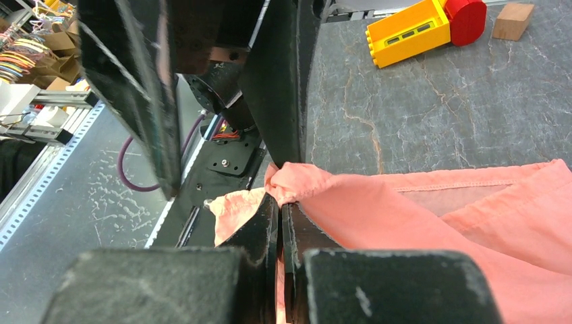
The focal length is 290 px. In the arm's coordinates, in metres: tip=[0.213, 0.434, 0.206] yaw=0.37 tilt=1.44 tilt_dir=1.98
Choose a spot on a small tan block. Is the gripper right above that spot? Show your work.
Small tan block: at (513, 19)
Going straight down, the gripper lands at: (281, 195)
Offset right in the picture ≈ 0.241 m
Offset up in the picture ≈ 0.267 m
Picture right, in the arm's axes = (cos(yaw), sin(yaw)) = (cos(0.37), sin(0.37)) = (0.932, 0.362)
Picture up, in the arm's axes = (-sin(yaw), cos(yaw)) = (-0.362, 0.932)
Move = offset right × picture right + offset up × picture up = 0.241 × (0.932, 0.362) + 0.267 × (-0.362, 0.932) = (0.128, 0.336) m
Target = tip + move = (0.213, 0.434) + (0.128, 0.336) = (0.341, 0.770) m
Length of the move = √(0.128² + 0.336²) = 0.360 m
Lined up (within 0.02 m)? 0.360 ≥ 0.02, so no
